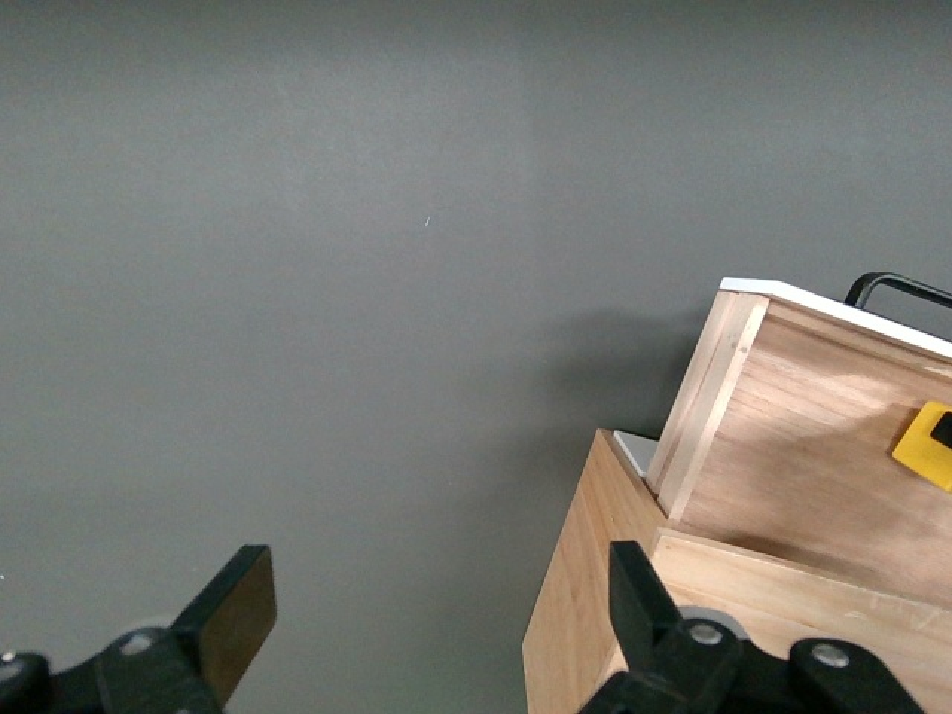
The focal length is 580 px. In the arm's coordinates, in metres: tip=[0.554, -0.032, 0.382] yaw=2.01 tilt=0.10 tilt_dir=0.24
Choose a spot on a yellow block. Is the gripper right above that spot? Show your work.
Yellow block: pixel (917, 449)
Going straight down, the gripper lands at: (477, 352)
Gap right in the image ≈ 0.321 m
Gap up in the image ≈ -0.053 m
Image right, in the arm's axes = (cos(yaw), sin(yaw)) = (cos(2.01), sin(2.01)) = (-0.425, 0.905)
Image up, in the arm's axes = (-sin(yaw), cos(yaw)) = (-0.905, -0.425)
Move = gap right × image right + gap up × image up = 0.321 × (-0.425, 0.905) + (-0.053) × (-0.905, -0.425) = (-0.088, 0.313) m
Goal = tip + move = (0.554, -0.032) + (-0.088, 0.313) = (0.466, 0.281) m
Length of the move = √((-0.088)² + 0.313²) = 0.325 m
Lined up (within 0.02 m)? 0.325 ≥ 0.02, so no
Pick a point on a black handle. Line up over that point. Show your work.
Black handle: pixel (930, 296)
Going straight down, the gripper lands at: (477, 352)
Gap right in the image ≈ 0.307 m
Gap up in the image ≈ 0.058 m
Image right, in the arm's axes = (cos(yaw), sin(yaw)) = (cos(2.01), sin(2.01)) = (-0.425, 0.905)
Image up, in the arm's axes = (-sin(yaw), cos(yaw)) = (-0.905, -0.425)
Move = gap right × image right + gap up × image up = 0.307 × (-0.425, 0.905) + 0.058 × (-0.905, -0.425) = (-0.183, 0.253) m
Goal = tip + move = (0.554, -0.032) + (-0.183, 0.253) = (0.371, 0.221) m
Length of the move = √((-0.183)² + 0.253²) = 0.312 m
Already lined up (within 0.02 m)? 0.312 ≥ 0.02, so no
